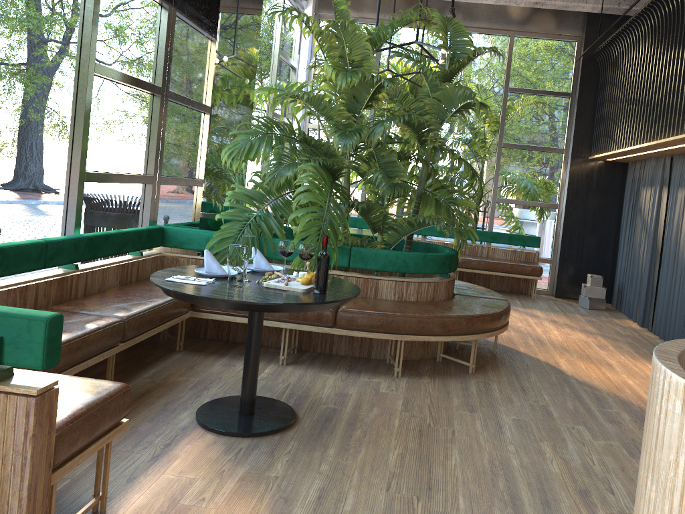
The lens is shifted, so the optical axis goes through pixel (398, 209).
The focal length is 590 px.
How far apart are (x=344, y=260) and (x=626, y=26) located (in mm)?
4603

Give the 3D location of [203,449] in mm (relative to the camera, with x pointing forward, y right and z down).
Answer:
(2821, -927, 1139)

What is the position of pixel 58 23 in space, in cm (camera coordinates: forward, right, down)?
(348, -200, -109)

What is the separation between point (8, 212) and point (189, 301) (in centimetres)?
132

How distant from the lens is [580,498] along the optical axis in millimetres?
2727

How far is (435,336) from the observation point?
4.18 metres

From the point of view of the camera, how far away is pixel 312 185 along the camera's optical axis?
4441 mm

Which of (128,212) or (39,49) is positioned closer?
(39,49)

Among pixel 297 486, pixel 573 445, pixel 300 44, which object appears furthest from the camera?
pixel 300 44

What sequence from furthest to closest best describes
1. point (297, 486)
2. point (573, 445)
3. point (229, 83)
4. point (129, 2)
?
point (229, 83), point (129, 2), point (573, 445), point (297, 486)

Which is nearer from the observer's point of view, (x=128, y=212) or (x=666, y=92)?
(x=128, y=212)

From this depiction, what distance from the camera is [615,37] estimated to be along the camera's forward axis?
7396 millimetres

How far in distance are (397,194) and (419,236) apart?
4.39m

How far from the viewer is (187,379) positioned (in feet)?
12.2

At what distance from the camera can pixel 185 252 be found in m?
4.76

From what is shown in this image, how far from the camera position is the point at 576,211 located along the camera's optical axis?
8.50m

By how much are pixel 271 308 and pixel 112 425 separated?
0.79 metres

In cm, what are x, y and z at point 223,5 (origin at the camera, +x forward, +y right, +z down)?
(475, -141, -163)

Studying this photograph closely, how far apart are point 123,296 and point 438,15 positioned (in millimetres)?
3405

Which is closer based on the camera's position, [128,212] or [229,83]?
[128,212]

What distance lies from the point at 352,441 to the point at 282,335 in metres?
1.29

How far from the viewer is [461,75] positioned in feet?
28.8

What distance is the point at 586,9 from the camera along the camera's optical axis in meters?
7.95
